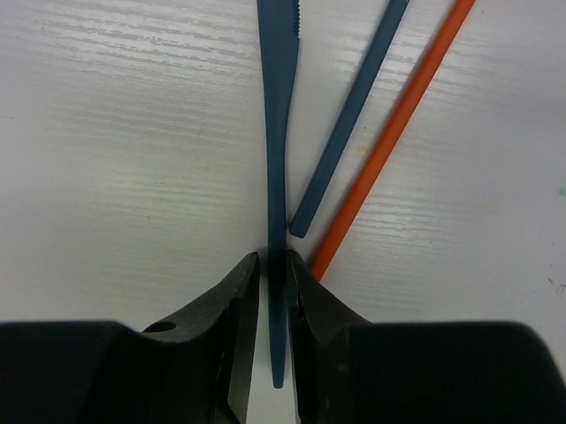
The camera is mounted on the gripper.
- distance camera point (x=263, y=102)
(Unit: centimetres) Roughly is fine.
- 13 cm.
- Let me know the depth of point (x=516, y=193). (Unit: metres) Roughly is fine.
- Depth: 0.14 m.
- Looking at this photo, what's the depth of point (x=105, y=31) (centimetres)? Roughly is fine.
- 12 cm.
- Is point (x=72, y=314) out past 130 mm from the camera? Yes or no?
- Yes
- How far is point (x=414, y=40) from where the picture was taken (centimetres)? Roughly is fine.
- Maybe 12 cm.
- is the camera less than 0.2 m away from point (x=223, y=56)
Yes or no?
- Yes
